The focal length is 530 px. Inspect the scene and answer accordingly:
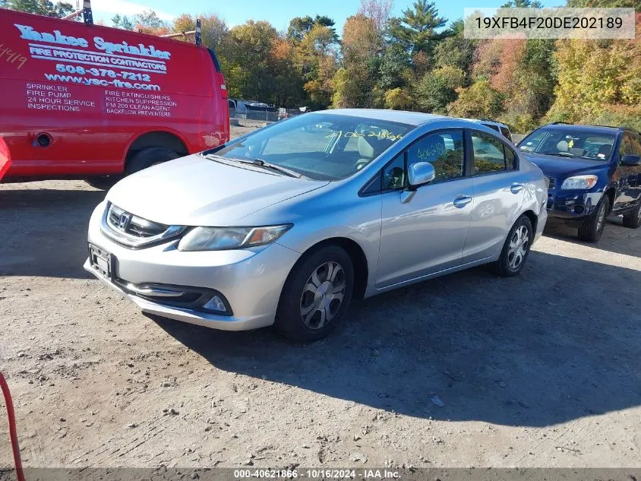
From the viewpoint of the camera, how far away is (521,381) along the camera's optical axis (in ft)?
12.0

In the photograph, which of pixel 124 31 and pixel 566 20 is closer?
pixel 124 31

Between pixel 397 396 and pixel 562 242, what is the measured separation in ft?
19.3

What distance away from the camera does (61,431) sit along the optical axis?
2679 mm

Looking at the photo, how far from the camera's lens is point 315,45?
69.1 metres

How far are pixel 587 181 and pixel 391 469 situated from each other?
6762 mm

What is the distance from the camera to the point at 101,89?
6.83 m

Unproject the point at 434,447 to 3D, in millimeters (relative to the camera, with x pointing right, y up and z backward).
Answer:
(615, -1112, -2865)

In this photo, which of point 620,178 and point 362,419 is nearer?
point 362,419

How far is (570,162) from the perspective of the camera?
8396 mm

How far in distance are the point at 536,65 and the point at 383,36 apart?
27148mm

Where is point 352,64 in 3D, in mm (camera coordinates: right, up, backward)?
(3477, 18984, -57341)

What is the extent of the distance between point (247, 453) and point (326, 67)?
204 ft

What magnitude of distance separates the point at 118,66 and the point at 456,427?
20.3ft

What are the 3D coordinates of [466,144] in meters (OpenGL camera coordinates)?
(1.38, 0.90, -5.01)

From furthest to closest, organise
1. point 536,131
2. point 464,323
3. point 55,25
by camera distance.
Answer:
point 536,131 > point 55,25 > point 464,323

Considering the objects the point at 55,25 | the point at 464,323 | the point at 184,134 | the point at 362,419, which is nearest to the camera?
the point at 362,419

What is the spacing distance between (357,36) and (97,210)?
59.6m

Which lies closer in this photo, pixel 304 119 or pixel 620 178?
pixel 304 119

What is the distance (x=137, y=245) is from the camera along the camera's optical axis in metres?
3.40

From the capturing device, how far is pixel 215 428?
9.26 feet

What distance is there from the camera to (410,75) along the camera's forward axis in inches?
2112

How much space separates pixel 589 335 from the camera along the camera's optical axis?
4.61 metres
